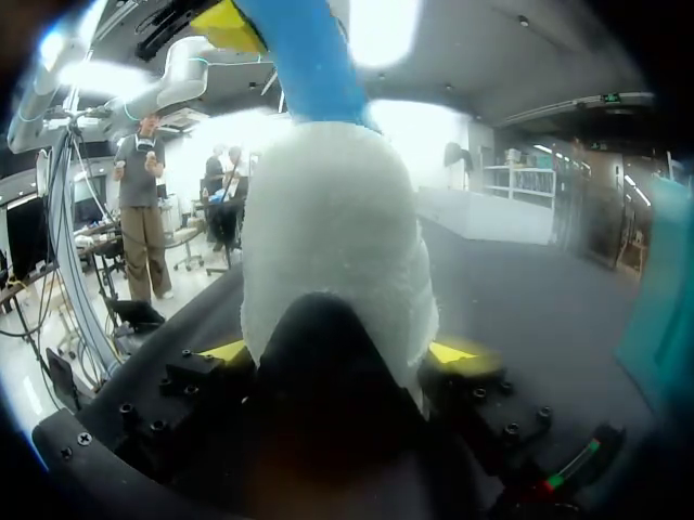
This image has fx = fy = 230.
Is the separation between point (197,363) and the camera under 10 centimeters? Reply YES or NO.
YES.
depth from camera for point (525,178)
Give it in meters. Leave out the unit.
2.685
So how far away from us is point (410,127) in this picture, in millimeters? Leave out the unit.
3897
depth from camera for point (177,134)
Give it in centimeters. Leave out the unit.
372.9
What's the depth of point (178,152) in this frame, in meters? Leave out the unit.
3.888
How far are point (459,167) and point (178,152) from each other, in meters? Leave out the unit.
6.328
